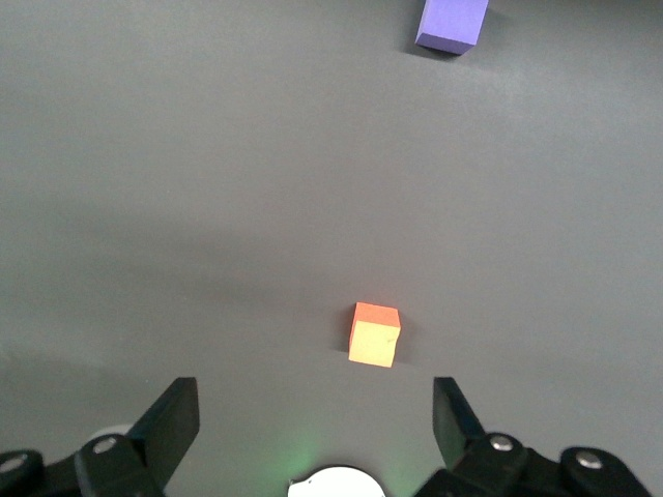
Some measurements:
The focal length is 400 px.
Determine whether the purple block located at (452, 24) or the orange block located at (375, 335) is closer to the camera.
Options: the purple block | the orange block
the purple block
Determine whether point (82, 303) or point (372, 29) is closer to the camera.
Options: point (82, 303) | point (372, 29)
point (372, 29)
Determine whether point (287, 381) or point (545, 147) is closer to the camera.
Options: point (287, 381) | point (545, 147)
point (545, 147)
